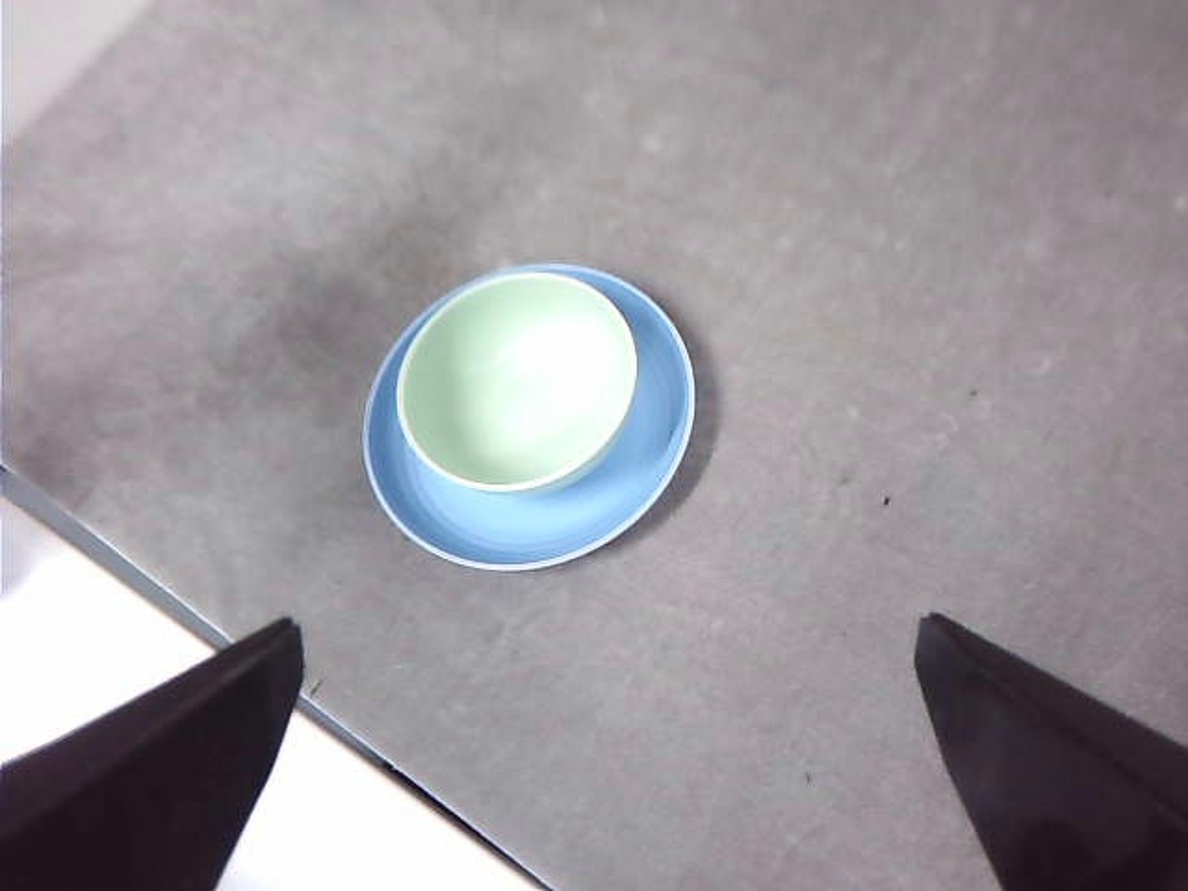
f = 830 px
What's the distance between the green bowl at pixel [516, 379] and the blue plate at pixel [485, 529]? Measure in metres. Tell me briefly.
Around 0.096 m.
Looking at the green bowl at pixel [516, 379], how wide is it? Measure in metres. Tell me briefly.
The green bowl at pixel [516, 379]: about 0.135 m.
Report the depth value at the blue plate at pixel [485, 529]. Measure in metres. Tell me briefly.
About 0.480 m.
